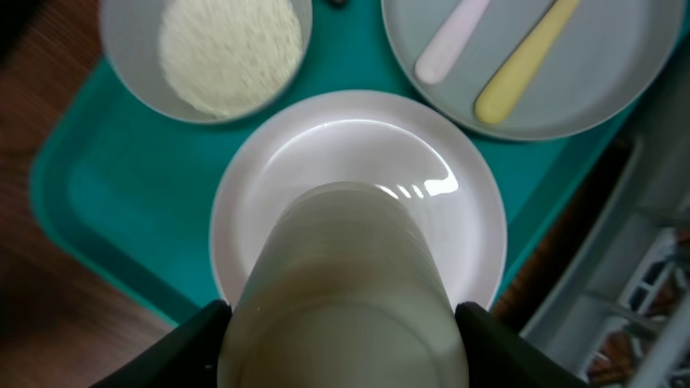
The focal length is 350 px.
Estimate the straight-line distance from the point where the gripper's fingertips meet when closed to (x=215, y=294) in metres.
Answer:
0.181

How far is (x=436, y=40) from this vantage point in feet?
0.770

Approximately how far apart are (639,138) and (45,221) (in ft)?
1.270

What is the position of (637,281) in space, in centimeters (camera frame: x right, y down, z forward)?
(15.4, 4.7, 18.0)

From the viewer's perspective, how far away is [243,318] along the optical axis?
0.252ft

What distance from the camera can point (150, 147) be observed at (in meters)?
0.246

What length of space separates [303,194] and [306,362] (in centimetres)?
17.1

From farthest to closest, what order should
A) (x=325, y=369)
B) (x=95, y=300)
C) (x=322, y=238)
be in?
(x=95, y=300) > (x=322, y=238) > (x=325, y=369)

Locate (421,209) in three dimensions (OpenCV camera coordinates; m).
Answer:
(0.054, 0.012, 0.238)

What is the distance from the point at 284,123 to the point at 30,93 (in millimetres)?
193

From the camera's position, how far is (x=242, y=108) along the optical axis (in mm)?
227

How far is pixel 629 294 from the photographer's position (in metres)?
0.177

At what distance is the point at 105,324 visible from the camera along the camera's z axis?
9.93 inches

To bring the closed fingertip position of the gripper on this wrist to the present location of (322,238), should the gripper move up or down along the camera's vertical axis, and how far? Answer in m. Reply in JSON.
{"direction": "up", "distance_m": 0.022}

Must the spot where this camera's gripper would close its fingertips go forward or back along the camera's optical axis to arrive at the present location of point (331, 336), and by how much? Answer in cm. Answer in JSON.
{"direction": "back", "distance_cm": 2.2}

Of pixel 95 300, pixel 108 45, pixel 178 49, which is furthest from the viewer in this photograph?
pixel 95 300

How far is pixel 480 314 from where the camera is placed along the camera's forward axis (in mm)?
82

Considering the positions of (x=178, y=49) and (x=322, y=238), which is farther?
(x=178, y=49)

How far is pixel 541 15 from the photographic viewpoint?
0.238 meters

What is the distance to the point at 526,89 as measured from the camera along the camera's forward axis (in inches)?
9.39

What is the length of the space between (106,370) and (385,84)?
0.288 m

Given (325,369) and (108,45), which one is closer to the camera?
(325,369)

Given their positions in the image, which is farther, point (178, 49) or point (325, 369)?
point (178, 49)

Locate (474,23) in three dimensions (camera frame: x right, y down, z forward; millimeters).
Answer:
(90, -114, 234)

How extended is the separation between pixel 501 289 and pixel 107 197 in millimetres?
280

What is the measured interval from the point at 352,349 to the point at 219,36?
22.3 cm

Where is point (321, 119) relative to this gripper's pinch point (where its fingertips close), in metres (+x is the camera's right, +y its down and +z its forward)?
(-0.013, -0.083, 0.133)
